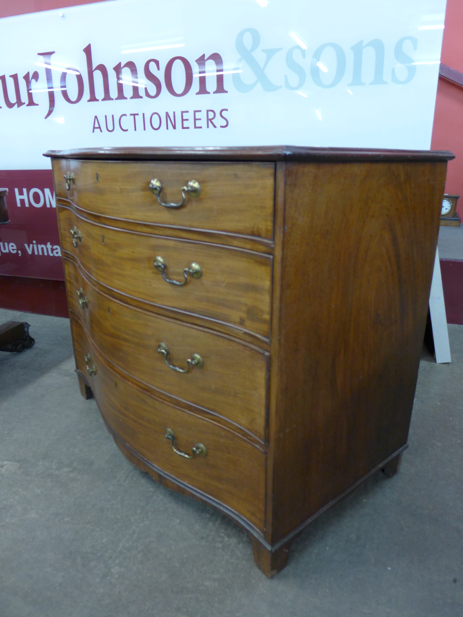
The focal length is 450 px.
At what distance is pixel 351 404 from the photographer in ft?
3.66

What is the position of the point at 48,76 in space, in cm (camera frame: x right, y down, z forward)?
(-95, -121, 234)

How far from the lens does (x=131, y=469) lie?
1.48m

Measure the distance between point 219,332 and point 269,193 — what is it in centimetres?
33

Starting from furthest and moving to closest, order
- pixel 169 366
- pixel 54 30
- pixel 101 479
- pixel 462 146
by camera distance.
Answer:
pixel 462 146
pixel 54 30
pixel 101 479
pixel 169 366

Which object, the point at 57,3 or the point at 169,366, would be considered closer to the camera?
the point at 169,366

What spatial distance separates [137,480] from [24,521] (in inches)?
13.0

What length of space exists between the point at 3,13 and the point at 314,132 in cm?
189

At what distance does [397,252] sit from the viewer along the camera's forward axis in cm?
107

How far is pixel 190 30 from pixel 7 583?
210cm

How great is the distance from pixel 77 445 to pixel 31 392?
1.65 feet

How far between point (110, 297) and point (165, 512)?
635mm

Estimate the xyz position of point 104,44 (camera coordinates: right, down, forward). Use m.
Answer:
(-0.61, -1.26, 2.16)

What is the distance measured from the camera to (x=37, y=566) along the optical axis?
3.72 ft

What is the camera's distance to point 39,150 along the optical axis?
8.21 feet

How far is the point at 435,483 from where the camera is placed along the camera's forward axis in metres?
1.39

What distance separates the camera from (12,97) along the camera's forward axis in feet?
8.09

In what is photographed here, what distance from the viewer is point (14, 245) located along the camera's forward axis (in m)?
2.73

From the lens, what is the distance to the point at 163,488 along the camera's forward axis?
54.7 inches

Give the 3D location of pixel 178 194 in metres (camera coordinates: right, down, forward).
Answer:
(-0.11, -0.24, 0.94)

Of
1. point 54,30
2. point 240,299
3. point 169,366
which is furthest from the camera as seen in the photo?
point 54,30

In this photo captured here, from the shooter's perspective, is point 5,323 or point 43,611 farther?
point 5,323

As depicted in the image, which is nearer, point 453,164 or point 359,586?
point 359,586
